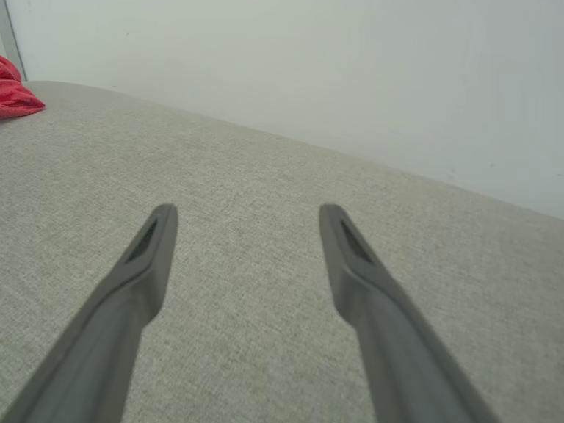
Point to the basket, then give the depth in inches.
not in frame
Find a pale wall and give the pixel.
(327,28)
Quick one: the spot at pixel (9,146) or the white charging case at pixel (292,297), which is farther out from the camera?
not in the image
